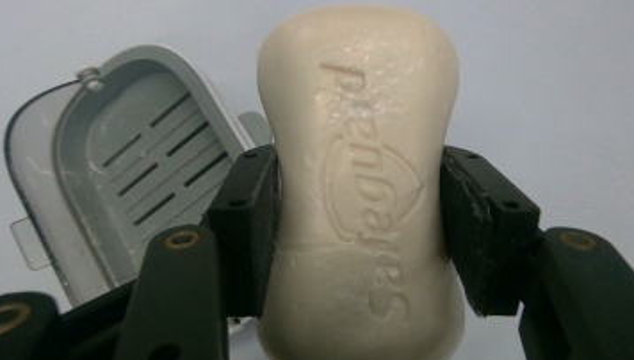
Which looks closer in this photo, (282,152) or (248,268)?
(248,268)

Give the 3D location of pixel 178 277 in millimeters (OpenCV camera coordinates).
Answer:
(-23, 16, 66)

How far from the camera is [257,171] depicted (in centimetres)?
9.4

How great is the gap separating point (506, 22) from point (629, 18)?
70 millimetres

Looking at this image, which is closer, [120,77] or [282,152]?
[282,152]

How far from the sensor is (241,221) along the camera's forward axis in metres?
0.08

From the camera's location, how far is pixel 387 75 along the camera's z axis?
0.10m

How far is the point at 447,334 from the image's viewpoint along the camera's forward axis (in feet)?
0.31

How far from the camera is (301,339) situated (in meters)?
0.09

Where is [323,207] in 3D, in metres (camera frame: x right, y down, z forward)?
(0.002, 0.007, 0.094)

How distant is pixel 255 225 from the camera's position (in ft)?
0.27

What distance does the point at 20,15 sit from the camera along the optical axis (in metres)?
0.23

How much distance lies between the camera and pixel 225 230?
7.8cm

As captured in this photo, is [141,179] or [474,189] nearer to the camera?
[474,189]

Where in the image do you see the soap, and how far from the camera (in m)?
(360, 204), 0.094 m

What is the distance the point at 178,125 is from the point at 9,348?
5.09 inches

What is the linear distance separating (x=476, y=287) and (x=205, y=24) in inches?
7.98

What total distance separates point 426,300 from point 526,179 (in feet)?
0.45
